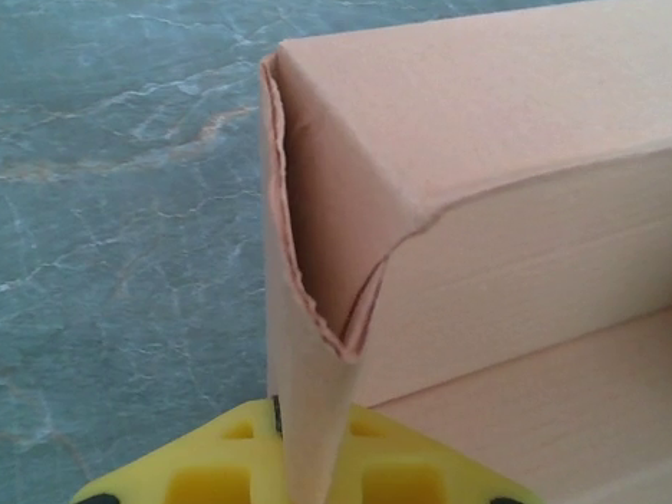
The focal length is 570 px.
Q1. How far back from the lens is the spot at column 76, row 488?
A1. 0.165 metres.

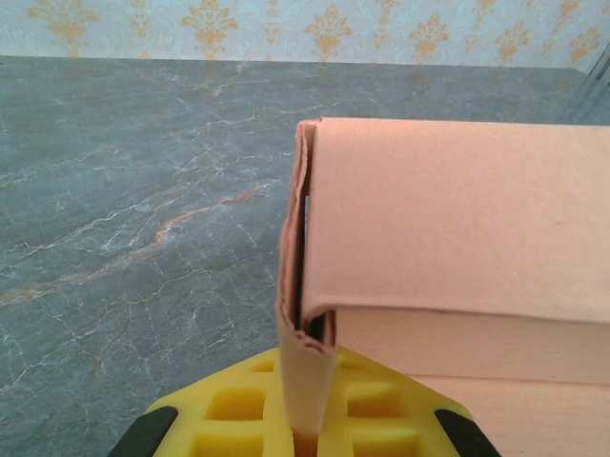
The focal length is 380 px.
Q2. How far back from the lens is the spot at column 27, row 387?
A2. 0.155 metres.

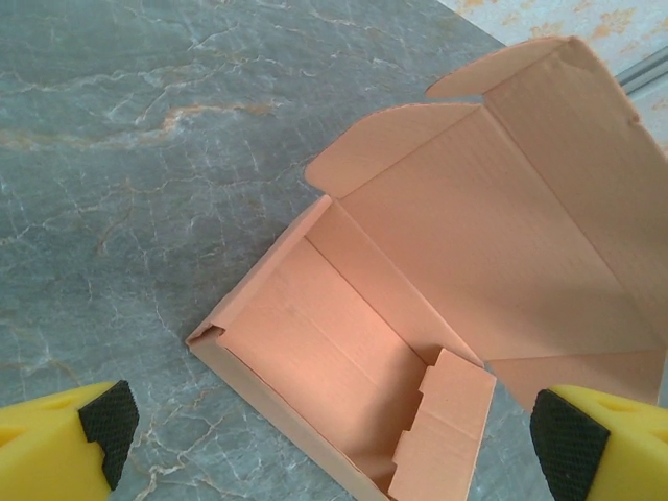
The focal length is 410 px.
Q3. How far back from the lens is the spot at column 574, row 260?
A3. 0.175 metres.

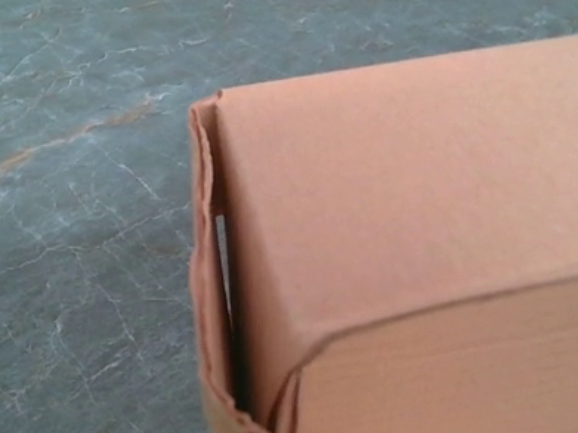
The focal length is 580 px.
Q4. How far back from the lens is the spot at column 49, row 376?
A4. 0.143 metres.

